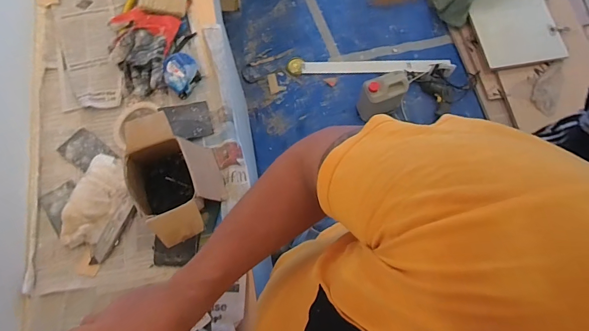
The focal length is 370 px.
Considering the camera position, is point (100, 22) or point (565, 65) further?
point (565, 65)

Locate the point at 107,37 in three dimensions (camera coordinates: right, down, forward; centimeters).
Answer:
(-42.5, -29.1, 83.4)

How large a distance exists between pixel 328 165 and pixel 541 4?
190.2 cm

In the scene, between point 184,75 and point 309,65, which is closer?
point 184,75

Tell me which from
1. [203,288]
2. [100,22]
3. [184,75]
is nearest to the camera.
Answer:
[203,288]

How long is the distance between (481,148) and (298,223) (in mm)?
228

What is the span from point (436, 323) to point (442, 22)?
188.4cm

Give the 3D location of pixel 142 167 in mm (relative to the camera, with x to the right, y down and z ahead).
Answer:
(-275, 4, 665)

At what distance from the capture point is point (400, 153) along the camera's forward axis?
269 mm

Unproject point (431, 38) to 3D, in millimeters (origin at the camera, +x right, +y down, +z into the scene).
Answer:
(643, -596, 1730)

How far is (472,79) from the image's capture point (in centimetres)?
168.6

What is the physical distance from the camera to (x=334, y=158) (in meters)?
0.342

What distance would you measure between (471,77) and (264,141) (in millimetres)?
992

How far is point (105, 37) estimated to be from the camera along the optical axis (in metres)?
0.834

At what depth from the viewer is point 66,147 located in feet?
2.418

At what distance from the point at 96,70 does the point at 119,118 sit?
5.66 inches

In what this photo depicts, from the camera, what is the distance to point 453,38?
69.81 inches

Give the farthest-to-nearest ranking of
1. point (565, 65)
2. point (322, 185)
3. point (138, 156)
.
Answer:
point (565, 65), point (138, 156), point (322, 185)

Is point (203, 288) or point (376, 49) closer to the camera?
point (203, 288)

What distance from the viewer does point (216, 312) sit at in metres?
0.643

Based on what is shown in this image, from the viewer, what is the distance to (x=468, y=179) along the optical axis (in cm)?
20.1

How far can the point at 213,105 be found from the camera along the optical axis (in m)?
0.793

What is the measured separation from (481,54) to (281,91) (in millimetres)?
920
